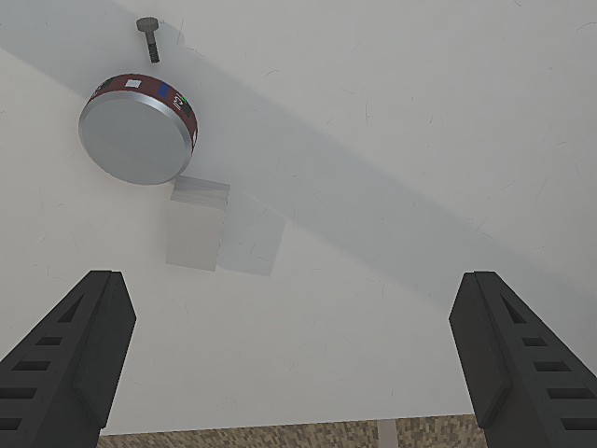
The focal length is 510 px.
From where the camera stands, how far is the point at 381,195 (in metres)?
0.458

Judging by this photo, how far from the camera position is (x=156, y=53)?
362 millimetres

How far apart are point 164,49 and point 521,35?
0.254m

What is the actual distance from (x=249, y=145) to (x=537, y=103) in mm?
229

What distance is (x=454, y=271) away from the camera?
52.5 cm

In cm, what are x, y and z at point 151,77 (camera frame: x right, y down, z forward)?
(-10.9, -10.9, 37.8)

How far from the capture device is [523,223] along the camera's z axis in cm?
47.7

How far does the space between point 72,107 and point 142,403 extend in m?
0.486

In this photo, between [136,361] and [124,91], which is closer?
[124,91]

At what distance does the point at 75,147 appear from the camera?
0.429 meters

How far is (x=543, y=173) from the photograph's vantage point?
43.7cm

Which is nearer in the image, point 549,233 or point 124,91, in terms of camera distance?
point 124,91

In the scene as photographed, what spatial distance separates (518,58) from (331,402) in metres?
0.526

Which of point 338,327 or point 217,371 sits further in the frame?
point 217,371

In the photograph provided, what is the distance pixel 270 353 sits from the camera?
63.7 cm

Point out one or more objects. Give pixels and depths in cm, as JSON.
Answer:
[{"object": "can", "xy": [138, 129], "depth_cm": 37.4}, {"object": "bolt", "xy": [148, 29], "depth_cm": 34.5}]

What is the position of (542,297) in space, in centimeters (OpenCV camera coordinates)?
(26.5, 7.9, 55.1)

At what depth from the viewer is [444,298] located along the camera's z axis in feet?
1.822
